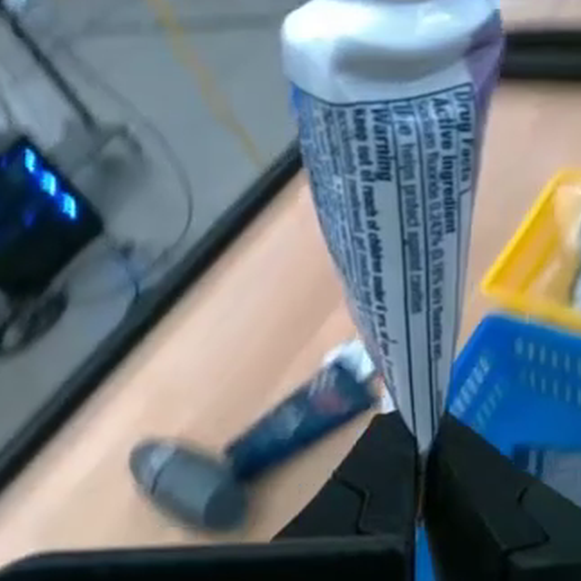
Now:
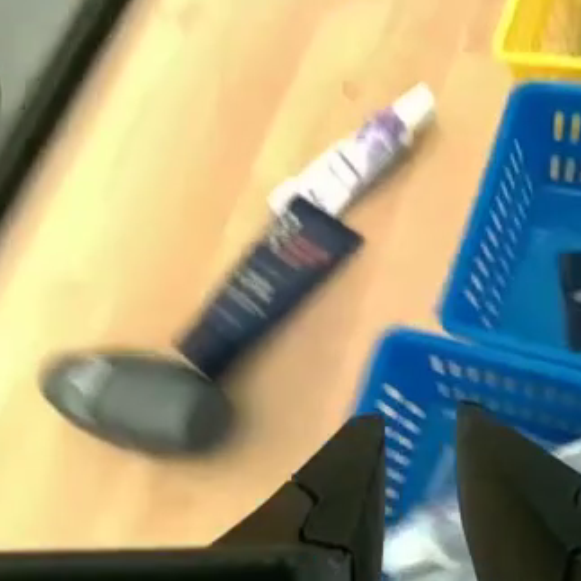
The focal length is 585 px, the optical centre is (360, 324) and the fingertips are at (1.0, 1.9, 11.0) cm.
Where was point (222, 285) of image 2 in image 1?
[268, 414]
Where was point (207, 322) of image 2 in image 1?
[249, 439]
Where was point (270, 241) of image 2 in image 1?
[310, 390]
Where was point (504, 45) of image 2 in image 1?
[489, 284]
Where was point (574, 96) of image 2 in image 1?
[526, 330]
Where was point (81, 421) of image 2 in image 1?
[146, 489]
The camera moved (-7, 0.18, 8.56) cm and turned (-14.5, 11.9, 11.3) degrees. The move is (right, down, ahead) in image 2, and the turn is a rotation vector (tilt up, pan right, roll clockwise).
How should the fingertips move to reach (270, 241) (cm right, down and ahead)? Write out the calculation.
In image 1: (310, 390)
Lens distortion: small
Corrected for the turn = (310, 390) rotated by (14.5, -11.9, -11.3) degrees = (183, 263)
Parallax in x = 183 - 270 = -87 px
Pixels from centre = 183 - 360 = -177 px
Depth = (focal length * move right - pixels from centre * move ahead) / parallax = (585 * (-7) - (-177) * 8.56) / (-87) = (-4095 - (-1515.12)) / (-87) = -2579.88 / (-87) = 29.7 cm
Right of the camera = (x - centre x) * depth / focal length = (270 - 360) * 29.7 / 585 = -4.6 cm
Down from the camera = (y - centre y) * depth / focal length = (241 - 324) * 29.7 / 585 = -4.2 cm
From the fingertips = (right, down, depth) - fingertips = (-4.6, -4.2, 29.7) - (1.0, 1.9, 11.0) = (-5.6, -6.1, 18.7) cm
If I closed now, would that point be between the fingertips? no
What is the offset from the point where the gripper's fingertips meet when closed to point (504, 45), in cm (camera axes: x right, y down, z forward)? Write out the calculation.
In image 1: (489, 284)
Lens distortion: small
Corrected for the turn = (489, 284) rotated by (14.5, -11.9, -11.3) degrees = (344, 119)
Parallax in x = 344 - 504 = -160 px
Pixels from centre = 344 - 360 = -16 px
Depth = (focal length * move right - pixels from centre * move ahead) / parallax = (585 * (-7) - (-16) * 8.56) / (-160) = (-4095 - (-136.96)) / (-160) = -3958.04 / (-160) = 24.7 cm
Right of the camera = (x - centre x) * depth / focal length = (504 - 360) * 24.7 / 585 = 6.1 cm
Down from the camera = (y - centre y) * depth / focal length = (45 - 324) * 24.7 / 585 = -11.8 cm
From the fingertips = (right, down, depth) - fingertips = (6.1, -11.8, 24.7) - (1.0, 1.9, 11.0) = (5.1, -13.7, 13.7) cm
If I closed now, would that point be between the fingertips? no
